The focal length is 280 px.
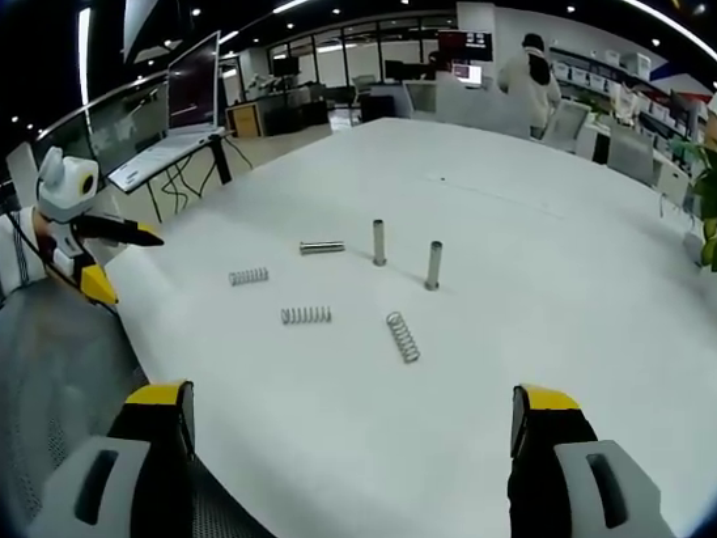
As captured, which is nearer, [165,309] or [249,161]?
[165,309]

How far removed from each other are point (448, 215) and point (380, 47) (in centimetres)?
577.0

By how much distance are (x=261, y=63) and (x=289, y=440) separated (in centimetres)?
687.6

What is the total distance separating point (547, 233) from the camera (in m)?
0.368

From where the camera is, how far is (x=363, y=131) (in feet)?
2.975

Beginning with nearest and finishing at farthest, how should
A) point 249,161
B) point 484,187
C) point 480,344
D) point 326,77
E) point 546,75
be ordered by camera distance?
point 480,344, point 484,187, point 546,75, point 249,161, point 326,77

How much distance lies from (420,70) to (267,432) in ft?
19.361

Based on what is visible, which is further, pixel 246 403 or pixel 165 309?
pixel 165 309

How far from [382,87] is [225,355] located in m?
5.245

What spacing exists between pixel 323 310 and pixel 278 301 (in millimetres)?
60

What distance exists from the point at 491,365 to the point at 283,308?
0.730 feet

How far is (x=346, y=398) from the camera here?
0.699 ft

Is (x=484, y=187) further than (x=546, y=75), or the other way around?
(x=546, y=75)

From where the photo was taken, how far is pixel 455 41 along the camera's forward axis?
2.264m

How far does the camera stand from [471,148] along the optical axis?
70.4 centimetres

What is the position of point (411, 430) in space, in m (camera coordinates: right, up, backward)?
(0.042, -0.125, -0.187)

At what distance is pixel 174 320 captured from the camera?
0.948ft

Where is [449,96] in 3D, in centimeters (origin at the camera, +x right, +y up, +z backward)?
(42.7, 79.2, -104.9)

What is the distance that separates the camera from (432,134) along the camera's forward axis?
0.839 m

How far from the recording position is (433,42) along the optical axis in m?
3.985

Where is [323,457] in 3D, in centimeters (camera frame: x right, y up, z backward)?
(-2.5, -14.3, -17.4)

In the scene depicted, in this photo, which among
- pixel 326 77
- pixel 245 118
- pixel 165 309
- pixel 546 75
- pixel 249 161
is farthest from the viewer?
pixel 326 77

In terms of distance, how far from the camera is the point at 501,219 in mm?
405
